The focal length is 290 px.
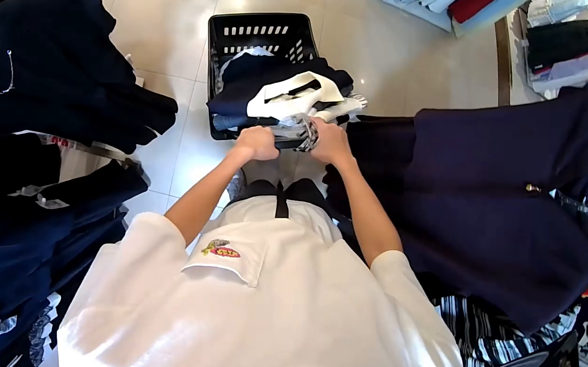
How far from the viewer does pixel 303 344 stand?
0.719 ft

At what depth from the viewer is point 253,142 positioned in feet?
1.853

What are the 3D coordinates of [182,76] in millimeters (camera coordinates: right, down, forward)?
(-547, -529, 1287)

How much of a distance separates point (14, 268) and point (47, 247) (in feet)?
0.369

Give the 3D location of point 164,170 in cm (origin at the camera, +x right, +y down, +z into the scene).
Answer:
(-63.7, -5.5, 132.6)

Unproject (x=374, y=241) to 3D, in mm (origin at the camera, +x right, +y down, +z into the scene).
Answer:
(136, 99, 468)

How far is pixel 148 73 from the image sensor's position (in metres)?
1.222

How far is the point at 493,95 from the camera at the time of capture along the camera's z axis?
6.016ft

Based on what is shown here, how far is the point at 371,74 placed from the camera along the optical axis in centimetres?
159.7

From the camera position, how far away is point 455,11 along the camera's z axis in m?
1.409

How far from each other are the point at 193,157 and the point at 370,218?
1.023 meters

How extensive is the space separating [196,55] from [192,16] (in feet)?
0.760

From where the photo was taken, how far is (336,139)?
61.9 centimetres

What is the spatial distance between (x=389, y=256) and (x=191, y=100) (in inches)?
47.95

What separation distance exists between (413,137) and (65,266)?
1.090 m

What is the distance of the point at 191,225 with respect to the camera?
1.430ft

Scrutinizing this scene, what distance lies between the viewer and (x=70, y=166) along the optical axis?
3.893 ft

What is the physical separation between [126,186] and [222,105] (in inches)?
26.66
